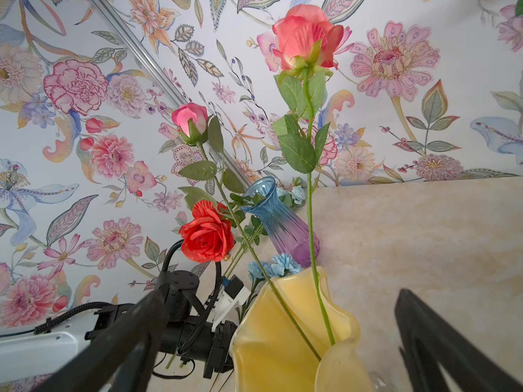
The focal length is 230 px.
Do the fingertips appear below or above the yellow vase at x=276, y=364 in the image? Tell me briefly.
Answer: In the image, the fingertips are above the yellow vase at x=276, y=364.
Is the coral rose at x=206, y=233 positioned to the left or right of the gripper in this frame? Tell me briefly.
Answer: Left, that's it.
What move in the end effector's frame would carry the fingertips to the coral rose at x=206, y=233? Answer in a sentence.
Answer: The hand-frame displacement from the fingertips to the coral rose at x=206, y=233 is 10.6 cm to the left, 13.4 cm down and 20.1 cm forward.
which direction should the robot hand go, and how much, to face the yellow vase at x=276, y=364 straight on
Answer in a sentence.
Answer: 0.4 cm to the left and 22.3 cm down should do it.
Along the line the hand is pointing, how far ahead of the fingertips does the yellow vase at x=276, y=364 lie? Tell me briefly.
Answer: Approximately 9.1 cm.
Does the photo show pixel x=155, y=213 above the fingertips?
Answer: Yes.
